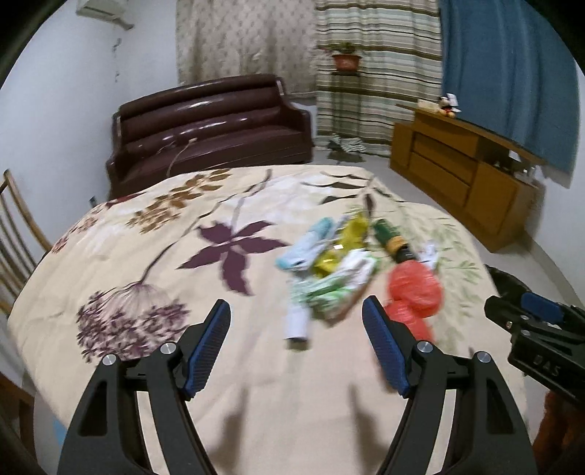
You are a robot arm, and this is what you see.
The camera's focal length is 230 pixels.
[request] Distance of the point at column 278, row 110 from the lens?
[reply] Roughly 213.0 centimeters
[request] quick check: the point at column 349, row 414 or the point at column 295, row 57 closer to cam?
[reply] The point at column 349, row 414
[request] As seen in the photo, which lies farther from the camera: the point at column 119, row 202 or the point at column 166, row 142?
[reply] The point at column 166, row 142
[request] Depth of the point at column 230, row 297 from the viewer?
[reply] Roughly 20.8 centimeters
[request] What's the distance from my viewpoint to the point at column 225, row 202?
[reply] Roughly 34.5 centimeters
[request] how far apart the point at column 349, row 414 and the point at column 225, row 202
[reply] Roughly 32.8 centimeters
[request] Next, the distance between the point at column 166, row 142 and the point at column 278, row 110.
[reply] Roughly 122.0 centimeters
